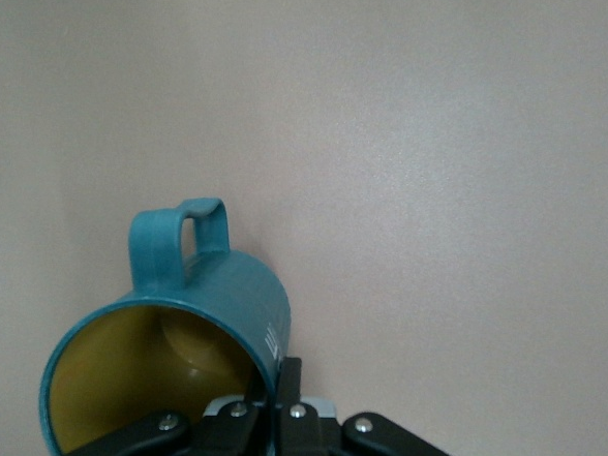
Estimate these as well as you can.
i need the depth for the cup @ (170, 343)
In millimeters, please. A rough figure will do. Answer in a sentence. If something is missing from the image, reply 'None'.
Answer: The image puts the cup @ (170, 343) at a depth of 196 millimetres.
